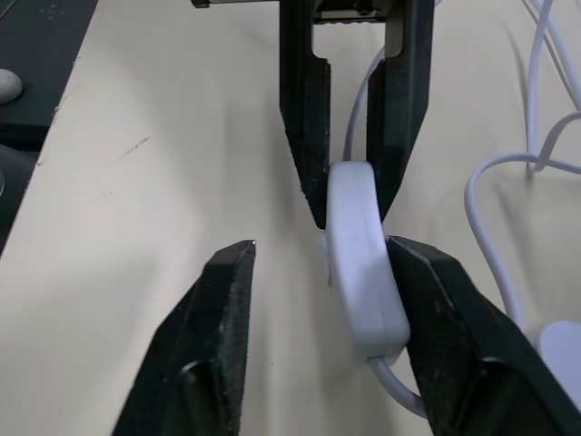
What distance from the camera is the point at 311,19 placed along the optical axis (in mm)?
105

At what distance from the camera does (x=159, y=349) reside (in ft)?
0.21

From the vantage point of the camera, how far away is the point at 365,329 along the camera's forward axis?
0.08 meters

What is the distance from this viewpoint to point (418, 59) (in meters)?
0.10

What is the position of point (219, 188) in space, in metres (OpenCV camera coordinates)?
(-0.034, -0.015, 0.182)

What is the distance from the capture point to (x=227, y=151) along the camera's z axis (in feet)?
0.63

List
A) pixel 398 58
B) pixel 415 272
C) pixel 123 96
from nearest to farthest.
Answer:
pixel 415 272 → pixel 398 58 → pixel 123 96

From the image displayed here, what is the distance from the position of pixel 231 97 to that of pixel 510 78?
198 mm

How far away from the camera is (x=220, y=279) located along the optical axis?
76 millimetres

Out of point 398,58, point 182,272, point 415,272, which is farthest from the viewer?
point 182,272

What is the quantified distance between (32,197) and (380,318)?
16.8 cm

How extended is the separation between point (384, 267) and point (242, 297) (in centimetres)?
3.4

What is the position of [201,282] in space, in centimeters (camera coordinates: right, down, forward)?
(-1.8, 1.4, 7.6)

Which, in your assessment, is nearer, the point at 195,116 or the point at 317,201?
the point at 317,201

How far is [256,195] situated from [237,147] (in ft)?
0.10

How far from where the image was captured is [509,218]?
19.6 centimetres

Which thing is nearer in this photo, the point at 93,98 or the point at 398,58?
the point at 398,58

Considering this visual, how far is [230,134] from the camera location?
0.20 meters

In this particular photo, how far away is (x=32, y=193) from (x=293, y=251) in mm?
126

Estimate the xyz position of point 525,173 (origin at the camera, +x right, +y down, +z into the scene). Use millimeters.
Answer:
(143, -27, 211)

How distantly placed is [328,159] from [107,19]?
0.20 m

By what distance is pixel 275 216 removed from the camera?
0.589ft
